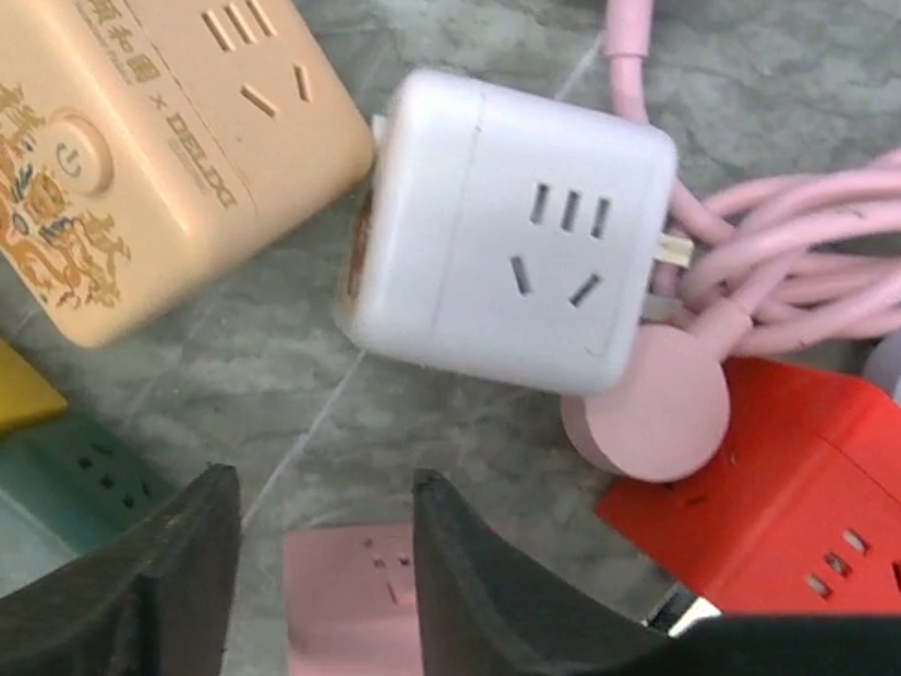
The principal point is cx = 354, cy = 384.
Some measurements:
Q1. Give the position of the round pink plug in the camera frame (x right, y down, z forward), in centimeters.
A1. (6.7, 0.8, 18.4)

